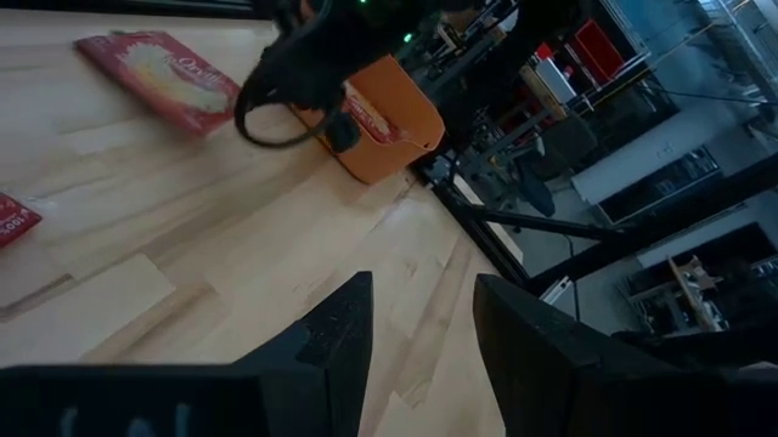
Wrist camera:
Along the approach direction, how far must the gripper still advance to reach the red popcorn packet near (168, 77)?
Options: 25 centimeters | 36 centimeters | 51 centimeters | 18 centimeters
36 centimeters
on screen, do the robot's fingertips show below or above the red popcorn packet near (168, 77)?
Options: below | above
below
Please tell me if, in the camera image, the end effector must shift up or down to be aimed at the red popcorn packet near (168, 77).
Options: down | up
up
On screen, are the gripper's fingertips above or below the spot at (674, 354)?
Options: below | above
above
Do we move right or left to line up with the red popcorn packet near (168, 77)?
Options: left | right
left
